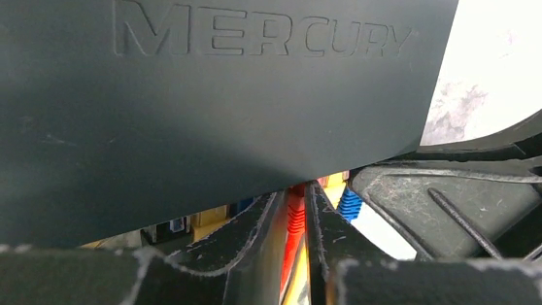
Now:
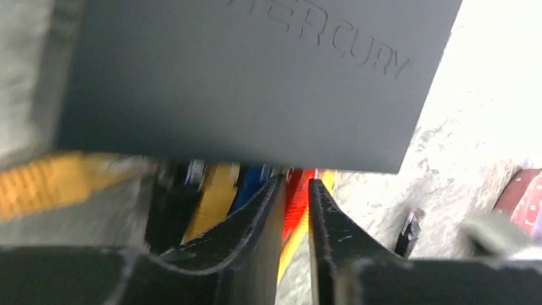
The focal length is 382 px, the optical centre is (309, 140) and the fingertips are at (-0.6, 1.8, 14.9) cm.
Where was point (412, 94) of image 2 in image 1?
[423, 63]
